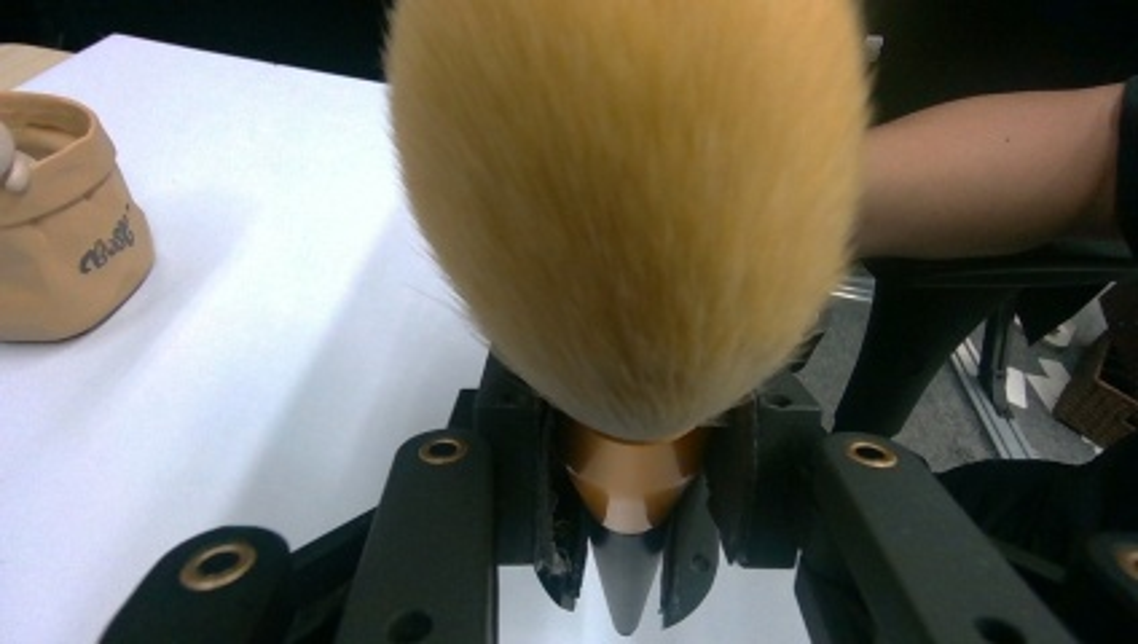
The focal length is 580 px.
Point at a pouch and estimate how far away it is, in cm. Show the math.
Pixel: (63, 229)
Endpoints: (77, 103), (77, 334)
Size in pixels = 334 − 103 = 231 px
Physical size ≈ 10.1 cm
Distance from the camera = focal length × physical size / size in pixels = 580 × 10.1 / 231 = 25.4 cm
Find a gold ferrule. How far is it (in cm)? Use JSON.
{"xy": [632, 476], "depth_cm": 8.6}
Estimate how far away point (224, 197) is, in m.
0.340
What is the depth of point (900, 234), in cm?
31.6
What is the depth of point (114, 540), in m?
0.206
